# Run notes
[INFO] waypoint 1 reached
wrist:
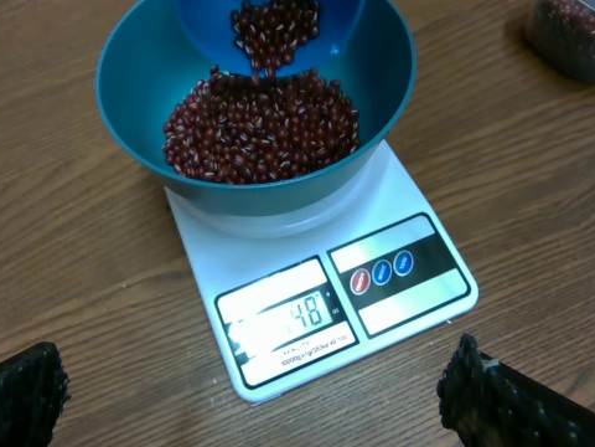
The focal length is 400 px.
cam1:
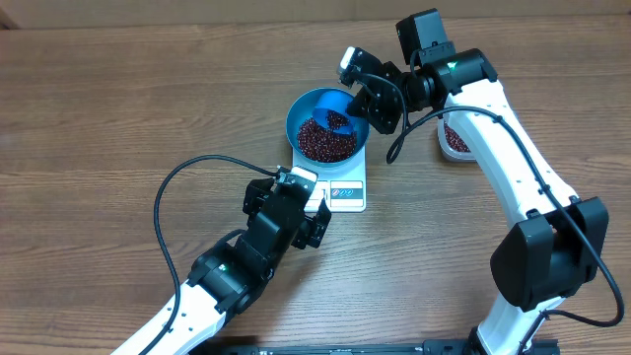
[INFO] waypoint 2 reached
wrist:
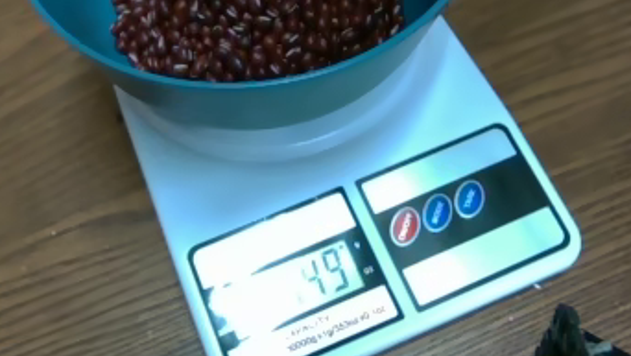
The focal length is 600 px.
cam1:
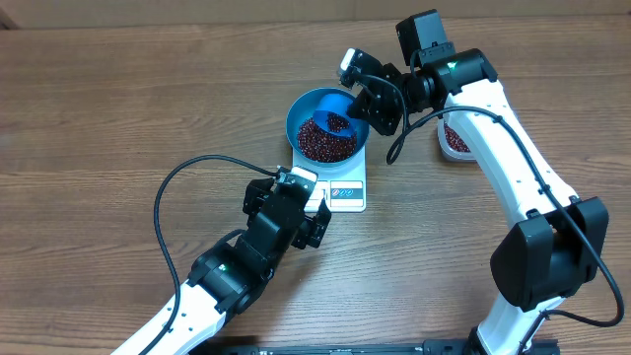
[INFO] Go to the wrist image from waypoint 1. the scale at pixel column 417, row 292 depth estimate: 23.9 centimetres
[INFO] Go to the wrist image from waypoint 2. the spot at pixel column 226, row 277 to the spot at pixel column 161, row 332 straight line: 3.8 centimetres
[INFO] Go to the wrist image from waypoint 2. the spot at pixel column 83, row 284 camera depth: 24.8 centimetres
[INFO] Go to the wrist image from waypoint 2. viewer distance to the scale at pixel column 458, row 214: 24.4 centimetres
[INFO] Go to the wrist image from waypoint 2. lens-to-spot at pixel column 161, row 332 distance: 24.1 centimetres
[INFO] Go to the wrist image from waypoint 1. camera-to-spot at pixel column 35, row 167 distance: 30.1 centimetres
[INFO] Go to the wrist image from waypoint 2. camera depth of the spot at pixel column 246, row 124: 20.7 centimetres
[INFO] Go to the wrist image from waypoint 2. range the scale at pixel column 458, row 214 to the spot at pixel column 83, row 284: 15.7 centimetres
